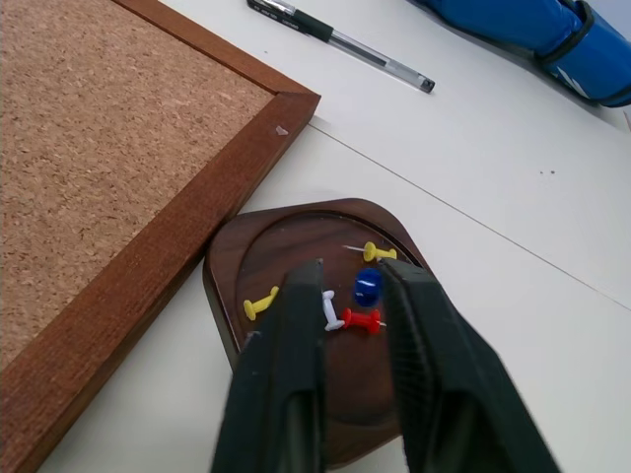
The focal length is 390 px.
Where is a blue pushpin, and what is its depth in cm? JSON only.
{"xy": [367, 287], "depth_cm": 14.8}
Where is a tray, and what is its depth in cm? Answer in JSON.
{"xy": [243, 261], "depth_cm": 13.5}
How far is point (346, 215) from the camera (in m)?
0.17
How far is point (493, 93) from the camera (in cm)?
32.6
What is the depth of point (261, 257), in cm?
14.0
